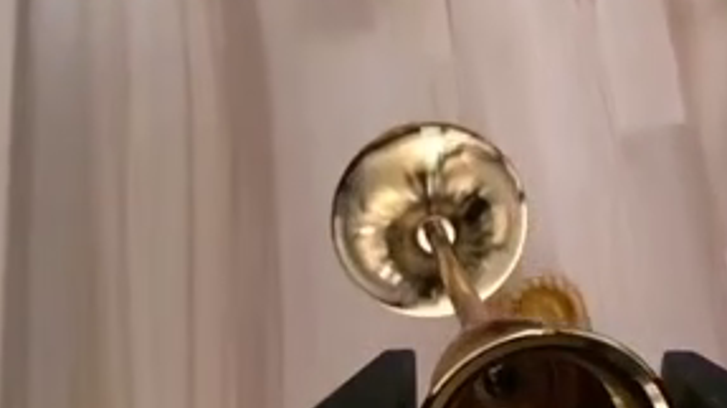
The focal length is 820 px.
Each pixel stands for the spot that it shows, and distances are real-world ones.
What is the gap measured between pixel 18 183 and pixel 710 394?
1.061 feet

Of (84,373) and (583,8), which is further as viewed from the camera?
(583,8)

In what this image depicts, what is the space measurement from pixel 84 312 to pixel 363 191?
0.261 meters

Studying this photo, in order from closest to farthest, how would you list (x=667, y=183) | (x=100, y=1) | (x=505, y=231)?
1. (x=505, y=231)
2. (x=667, y=183)
3. (x=100, y=1)

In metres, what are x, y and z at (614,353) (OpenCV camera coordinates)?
(0.030, 0.018, 0.094)

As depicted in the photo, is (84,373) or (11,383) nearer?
(11,383)

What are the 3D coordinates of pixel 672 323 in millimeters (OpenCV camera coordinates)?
(171, 66, 433)

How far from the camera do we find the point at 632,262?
44.8 cm

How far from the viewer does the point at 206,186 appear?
19.56 inches

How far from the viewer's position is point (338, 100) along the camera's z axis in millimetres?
505

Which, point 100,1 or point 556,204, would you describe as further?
point 100,1

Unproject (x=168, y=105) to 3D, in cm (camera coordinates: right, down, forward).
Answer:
(-11.5, -5.9, 51.8)

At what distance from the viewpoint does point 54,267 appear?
1.612 feet

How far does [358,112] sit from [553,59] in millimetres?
123

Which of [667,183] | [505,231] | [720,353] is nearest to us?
[505,231]

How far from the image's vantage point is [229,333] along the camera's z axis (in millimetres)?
465

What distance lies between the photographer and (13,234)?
34.4 centimetres

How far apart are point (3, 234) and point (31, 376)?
0.528 ft

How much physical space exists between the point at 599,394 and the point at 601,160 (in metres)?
0.386

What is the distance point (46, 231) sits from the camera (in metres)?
0.500

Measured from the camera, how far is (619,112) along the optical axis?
48.0cm

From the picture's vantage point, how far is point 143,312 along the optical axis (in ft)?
1.559

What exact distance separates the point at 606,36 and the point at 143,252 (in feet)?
0.998
